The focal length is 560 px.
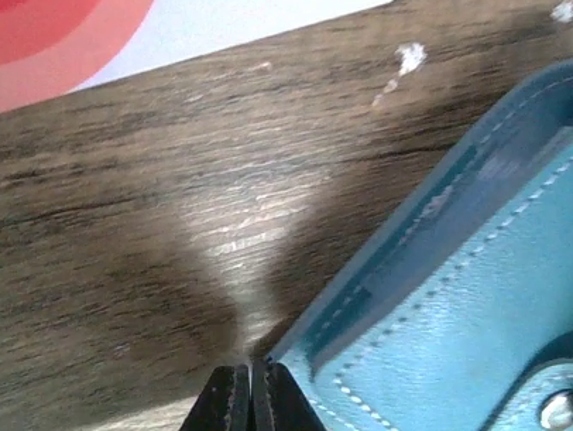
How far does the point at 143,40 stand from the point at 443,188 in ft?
0.183

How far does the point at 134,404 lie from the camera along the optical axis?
0.316ft

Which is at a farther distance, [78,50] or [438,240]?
[438,240]

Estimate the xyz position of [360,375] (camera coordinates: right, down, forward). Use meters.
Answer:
(0.012, 0.026, 0.092)

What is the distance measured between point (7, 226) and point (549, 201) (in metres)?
0.082

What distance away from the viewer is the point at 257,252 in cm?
9.5

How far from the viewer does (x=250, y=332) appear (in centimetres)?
10.1

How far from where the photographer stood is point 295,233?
0.316 ft

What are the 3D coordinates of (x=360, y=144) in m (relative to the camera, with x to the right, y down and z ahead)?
(0.012, -0.012, 0.095)

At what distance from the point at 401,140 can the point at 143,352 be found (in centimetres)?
5.7

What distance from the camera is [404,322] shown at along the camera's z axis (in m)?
0.090

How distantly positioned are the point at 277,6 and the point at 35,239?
0.160 ft

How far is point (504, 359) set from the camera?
10.0cm

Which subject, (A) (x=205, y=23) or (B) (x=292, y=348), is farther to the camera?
(B) (x=292, y=348)

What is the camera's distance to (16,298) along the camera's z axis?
3.16 inches

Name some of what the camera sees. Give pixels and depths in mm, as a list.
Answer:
- counter [4, 277]: 78 mm

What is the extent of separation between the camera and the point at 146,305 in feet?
0.294
